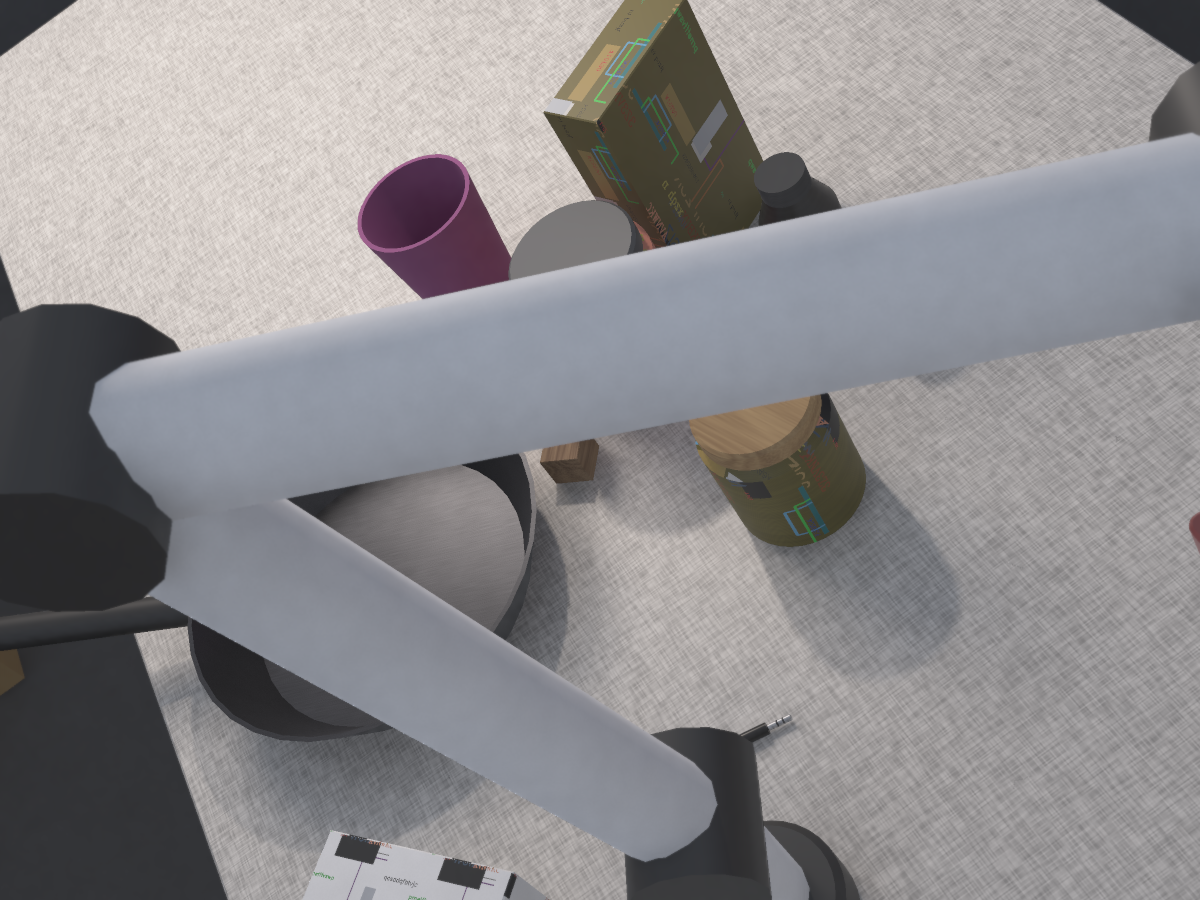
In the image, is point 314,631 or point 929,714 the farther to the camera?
point 929,714

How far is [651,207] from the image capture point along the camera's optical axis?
0.963m

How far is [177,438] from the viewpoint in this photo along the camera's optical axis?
1.402 feet

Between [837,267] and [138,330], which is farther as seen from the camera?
[138,330]

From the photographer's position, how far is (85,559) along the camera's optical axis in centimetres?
44.1

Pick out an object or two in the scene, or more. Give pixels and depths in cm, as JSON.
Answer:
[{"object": "block", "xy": [571, 461], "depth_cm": 97.0}, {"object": "cup", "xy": [422, 213], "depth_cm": 106.9}]

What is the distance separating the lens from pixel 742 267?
0.402m

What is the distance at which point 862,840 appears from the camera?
792mm

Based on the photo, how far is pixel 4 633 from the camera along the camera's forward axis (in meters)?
1.023

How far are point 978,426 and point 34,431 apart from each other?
0.593 metres

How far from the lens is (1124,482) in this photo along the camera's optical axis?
2.759 ft

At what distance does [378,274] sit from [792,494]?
0.443m

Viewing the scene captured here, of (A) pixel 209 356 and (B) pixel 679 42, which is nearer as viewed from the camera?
(A) pixel 209 356

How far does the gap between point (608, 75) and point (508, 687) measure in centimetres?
46.7

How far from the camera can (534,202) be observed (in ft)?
3.763

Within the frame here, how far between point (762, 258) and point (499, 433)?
3.22 inches

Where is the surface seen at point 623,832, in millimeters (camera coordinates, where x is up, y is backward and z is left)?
(-151, -632, -9)

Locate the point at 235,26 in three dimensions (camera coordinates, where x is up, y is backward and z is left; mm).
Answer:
(380, -1437, 327)
